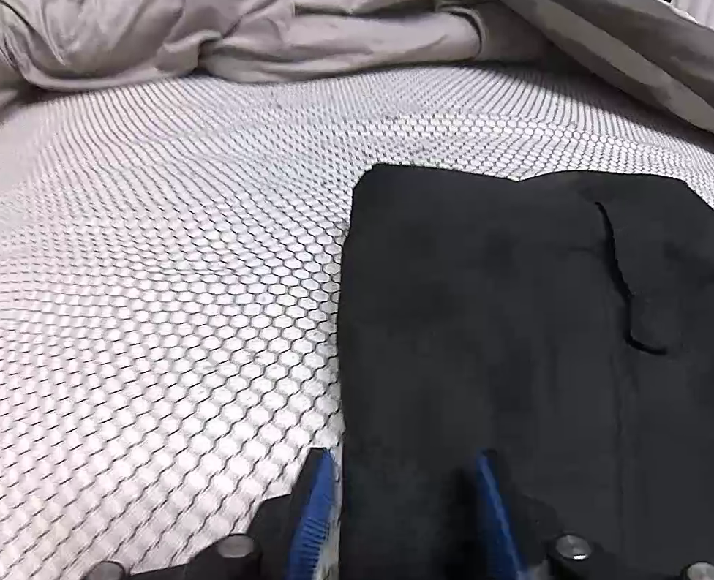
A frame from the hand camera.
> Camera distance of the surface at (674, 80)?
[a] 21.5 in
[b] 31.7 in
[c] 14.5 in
c
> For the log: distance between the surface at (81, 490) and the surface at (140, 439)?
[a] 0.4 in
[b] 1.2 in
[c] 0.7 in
b
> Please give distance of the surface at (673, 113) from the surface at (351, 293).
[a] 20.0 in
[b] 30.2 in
a
